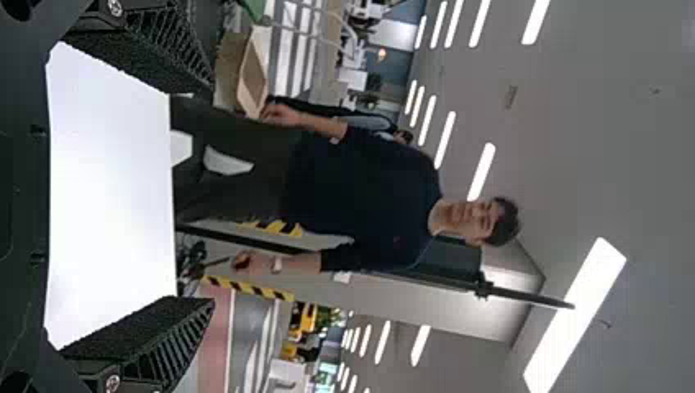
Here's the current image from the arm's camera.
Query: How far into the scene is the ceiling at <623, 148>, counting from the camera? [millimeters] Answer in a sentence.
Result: The distance between the lens and the ceiling at <623, 148> is 2191 millimeters.
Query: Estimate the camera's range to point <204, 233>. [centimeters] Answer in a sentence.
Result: Point <204, 233> sits 190.6 centimeters from the camera.
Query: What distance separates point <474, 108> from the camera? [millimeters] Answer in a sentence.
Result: Point <474, 108> is at a depth of 5401 millimeters.
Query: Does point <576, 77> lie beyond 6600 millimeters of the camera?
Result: no
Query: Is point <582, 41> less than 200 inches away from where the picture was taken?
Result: yes
